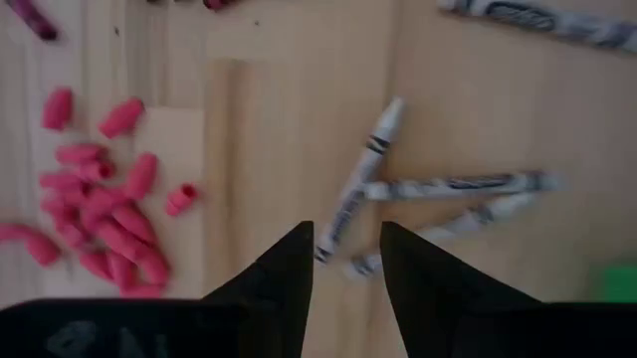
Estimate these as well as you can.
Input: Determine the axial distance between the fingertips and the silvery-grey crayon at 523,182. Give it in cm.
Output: Around 3.6 centimeters forward.
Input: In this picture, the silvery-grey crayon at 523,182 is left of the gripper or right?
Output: Right, that's it.
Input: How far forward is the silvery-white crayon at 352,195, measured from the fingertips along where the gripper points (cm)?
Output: About 5.0 centimeters.
